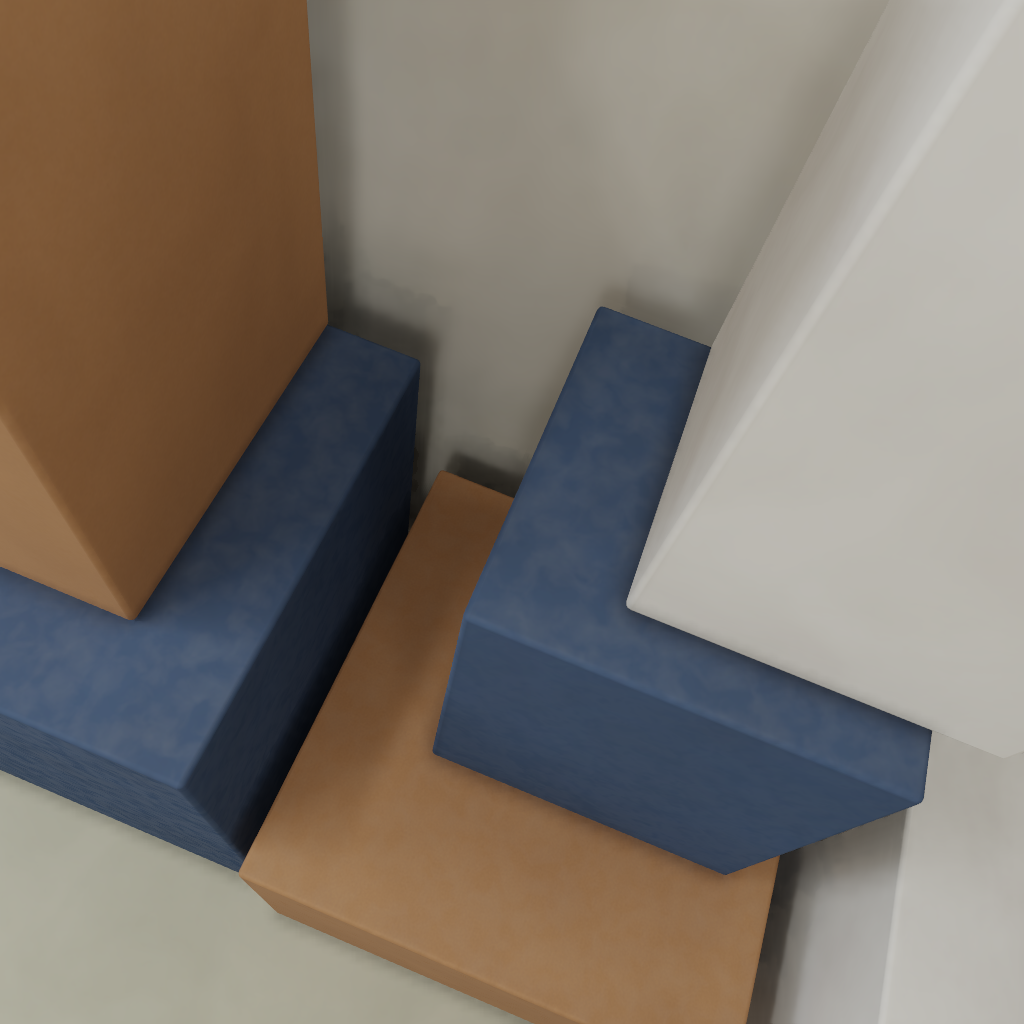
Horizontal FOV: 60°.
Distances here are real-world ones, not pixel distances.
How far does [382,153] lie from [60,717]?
1107 mm

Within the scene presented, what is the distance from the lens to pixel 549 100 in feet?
4.679

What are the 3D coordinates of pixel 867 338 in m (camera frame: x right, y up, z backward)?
(0.280, 0.137, -0.701)

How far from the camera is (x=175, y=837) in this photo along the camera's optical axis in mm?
2129

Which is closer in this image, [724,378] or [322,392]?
[724,378]

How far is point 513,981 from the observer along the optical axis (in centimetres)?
165.7

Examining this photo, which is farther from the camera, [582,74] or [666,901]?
[666,901]

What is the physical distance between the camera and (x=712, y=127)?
136.5 cm

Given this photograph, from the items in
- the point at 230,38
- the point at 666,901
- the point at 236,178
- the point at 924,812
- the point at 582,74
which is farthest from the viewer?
the point at 666,901

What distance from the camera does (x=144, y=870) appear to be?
7.660ft

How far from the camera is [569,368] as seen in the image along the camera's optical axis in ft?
6.361

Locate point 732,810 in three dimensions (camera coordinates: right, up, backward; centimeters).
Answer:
(35.8, -48.5, -144.4)

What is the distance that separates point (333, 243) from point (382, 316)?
0.672 feet

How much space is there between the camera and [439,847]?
1.753m

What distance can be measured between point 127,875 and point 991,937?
2.008 meters

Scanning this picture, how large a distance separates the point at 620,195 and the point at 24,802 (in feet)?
7.097

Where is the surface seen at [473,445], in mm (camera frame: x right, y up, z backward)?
(-101, 174, -2322)

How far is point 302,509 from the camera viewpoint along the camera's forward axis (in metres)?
1.568

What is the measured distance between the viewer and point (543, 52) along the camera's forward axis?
53.67 inches

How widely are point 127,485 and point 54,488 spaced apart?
0.168 m

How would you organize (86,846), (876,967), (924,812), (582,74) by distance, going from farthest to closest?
(86,846), (924,812), (876,967), (582,74)

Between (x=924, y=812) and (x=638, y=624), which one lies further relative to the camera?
(x=924, y=812)

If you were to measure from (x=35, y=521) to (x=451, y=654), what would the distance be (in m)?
0.967
